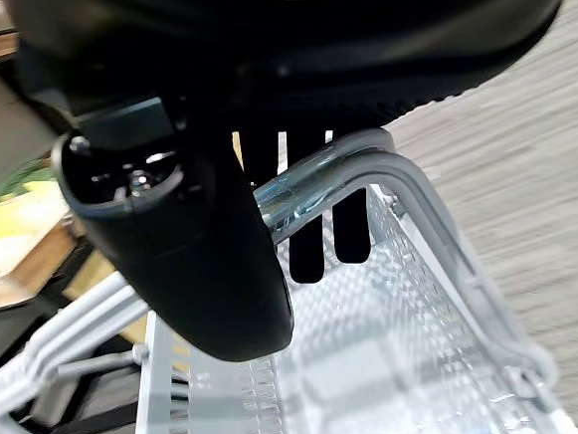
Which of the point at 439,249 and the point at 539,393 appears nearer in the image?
the point at 439,249

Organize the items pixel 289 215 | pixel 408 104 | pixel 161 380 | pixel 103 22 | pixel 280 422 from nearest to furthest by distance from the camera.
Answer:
pixel 103 22 < pixel 408 104 < pixel 289 215 < pixel 161 380 < pixel 280 422

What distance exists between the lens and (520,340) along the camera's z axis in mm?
130

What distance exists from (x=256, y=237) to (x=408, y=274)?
14.20 inches

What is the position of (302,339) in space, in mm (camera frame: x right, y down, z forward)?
(19, 165, 399)

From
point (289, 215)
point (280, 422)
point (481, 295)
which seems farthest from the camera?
point (280, 422)

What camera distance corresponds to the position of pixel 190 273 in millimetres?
60

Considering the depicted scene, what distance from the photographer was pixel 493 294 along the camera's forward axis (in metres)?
0.118

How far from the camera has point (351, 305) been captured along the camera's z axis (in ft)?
1.289

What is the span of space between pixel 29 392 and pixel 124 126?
0.543 feet

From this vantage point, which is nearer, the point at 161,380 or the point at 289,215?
the point at 289,215

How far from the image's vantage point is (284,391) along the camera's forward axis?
362 millimetres

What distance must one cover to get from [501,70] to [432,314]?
1.078 ft

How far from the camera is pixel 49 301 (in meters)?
0.582

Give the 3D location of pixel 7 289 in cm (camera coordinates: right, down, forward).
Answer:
(-53.1, 13.6, 54.5)

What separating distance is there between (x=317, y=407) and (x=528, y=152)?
3.667 ft

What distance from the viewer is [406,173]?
0.102 meters

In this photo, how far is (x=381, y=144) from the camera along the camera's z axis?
99 mm

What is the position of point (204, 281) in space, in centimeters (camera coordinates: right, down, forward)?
(-1.8, 1.3, 6.2)

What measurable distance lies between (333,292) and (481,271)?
0.308 m

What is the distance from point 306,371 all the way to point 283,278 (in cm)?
34.1

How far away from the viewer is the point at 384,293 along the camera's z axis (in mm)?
380
